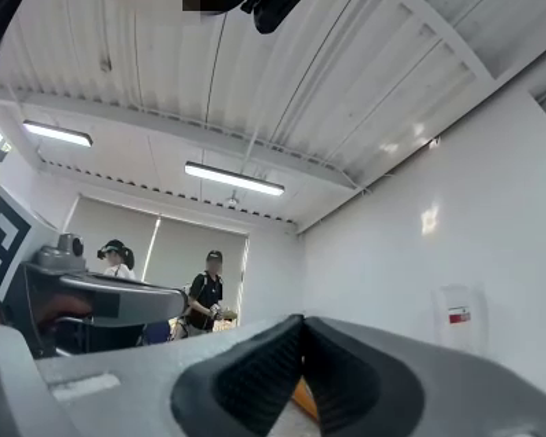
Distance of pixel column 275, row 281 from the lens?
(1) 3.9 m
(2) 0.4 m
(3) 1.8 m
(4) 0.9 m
1
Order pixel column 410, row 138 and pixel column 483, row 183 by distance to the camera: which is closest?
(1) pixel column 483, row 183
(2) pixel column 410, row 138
1
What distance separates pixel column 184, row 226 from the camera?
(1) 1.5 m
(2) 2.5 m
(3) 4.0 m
3
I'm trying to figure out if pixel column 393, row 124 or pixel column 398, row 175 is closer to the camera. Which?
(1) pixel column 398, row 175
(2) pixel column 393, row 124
2
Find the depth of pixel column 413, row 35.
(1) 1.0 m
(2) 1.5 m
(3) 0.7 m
1
